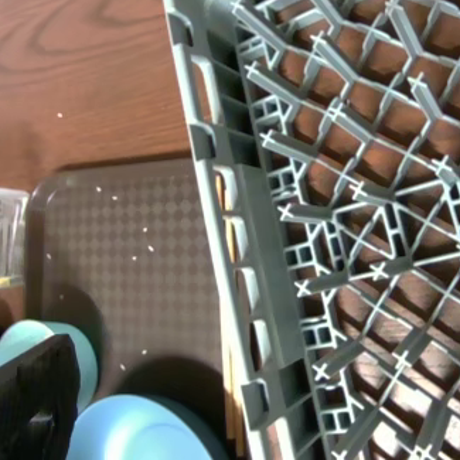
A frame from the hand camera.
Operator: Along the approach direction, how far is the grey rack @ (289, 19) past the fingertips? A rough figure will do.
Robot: 0.37 metres ahead.
